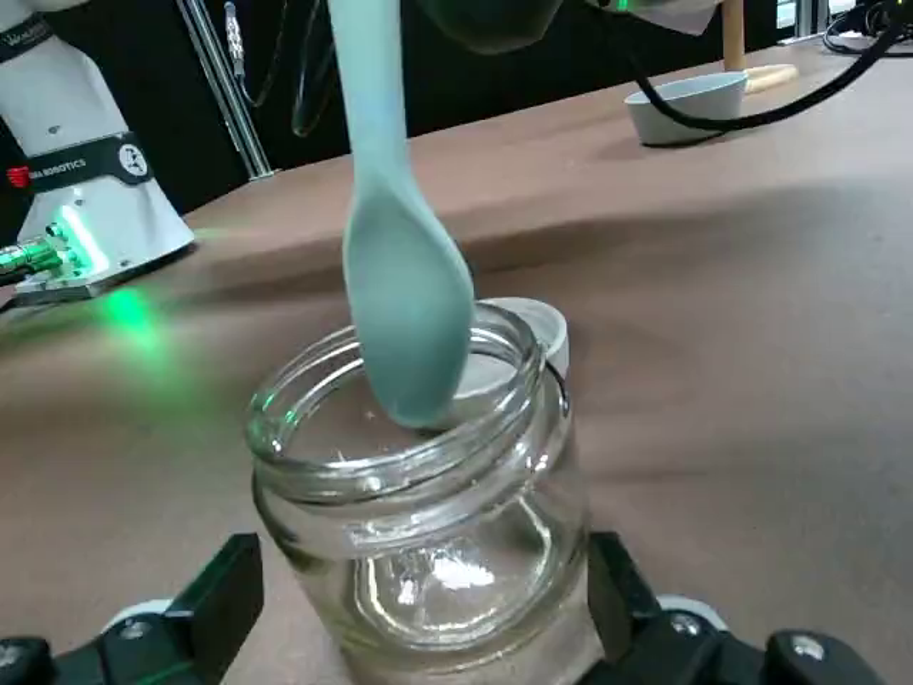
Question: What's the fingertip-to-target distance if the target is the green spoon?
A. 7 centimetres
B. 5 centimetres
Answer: A

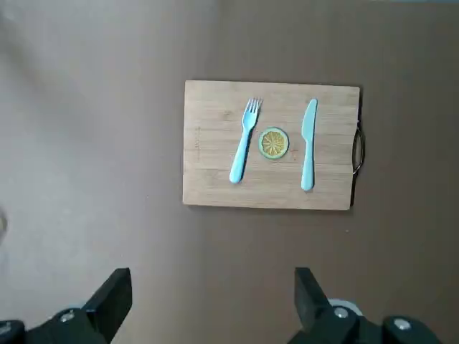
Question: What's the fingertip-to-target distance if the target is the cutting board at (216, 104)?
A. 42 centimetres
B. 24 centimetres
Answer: A

